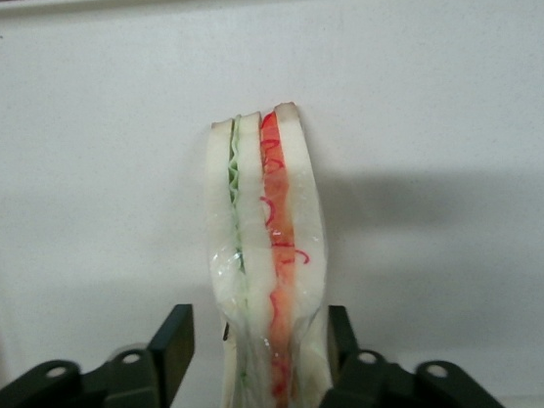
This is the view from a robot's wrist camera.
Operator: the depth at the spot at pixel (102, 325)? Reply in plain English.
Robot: About 241 mm from the camera.
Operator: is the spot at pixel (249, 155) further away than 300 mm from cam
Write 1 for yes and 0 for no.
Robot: 0
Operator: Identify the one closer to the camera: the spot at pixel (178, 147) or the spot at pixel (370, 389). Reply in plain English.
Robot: Looks like the spot at pixel (370, 389).
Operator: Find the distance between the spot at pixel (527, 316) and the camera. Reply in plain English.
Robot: I'd estimate 221 mm.
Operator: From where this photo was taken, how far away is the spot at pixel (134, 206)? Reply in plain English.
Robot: It's roughly 222 mm from the lens.
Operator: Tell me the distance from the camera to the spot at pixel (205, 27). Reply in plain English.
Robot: The camera is 197 mm from the spot at pixel (205, 27).
